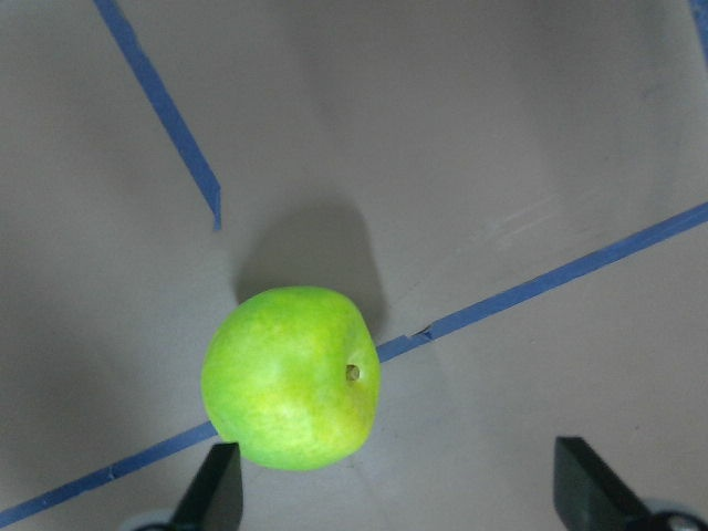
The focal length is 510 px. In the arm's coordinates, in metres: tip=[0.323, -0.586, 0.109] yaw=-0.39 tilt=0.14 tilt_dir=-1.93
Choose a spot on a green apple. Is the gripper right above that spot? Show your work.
Green apple: pixel (291, 375)
Going straight down, the gripper lands at: (377, 320)
Offset right in the image: about -0.038 m
Offset up in the image: about 0.002 m
Image right, in the arm's axes = (cos(yaw), sin(yaw)) = (cos(-0.39), sin(-0.39)) = (0.925, -0.380)
Image up, in the arm's axes = (-sin(yaw), cos(yaw)) = (0.380, 0.925)
Move = offset right * image right + offset up * image up = -0.038 * (0.925, -0.380) + 0.002 * (0.380, 0.925) = (-0.034, 0.016) m
Goal = tip + move = (0.323, -0.586) + (-0.034, 0.016) = (0.289, -0.570) m
Distance to move = sqrt((-0.034)^2 + 0.016^2) = 0.038 m
Lined up (within 0.02 m)? 0.038 >= 0.02, so no
